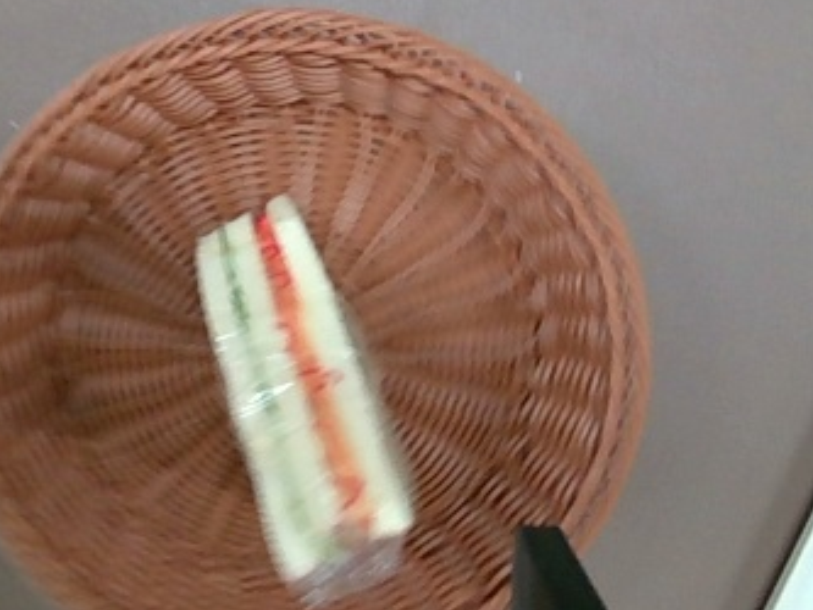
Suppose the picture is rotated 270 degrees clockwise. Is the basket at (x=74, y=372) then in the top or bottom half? Bottom
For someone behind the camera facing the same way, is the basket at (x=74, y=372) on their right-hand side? No
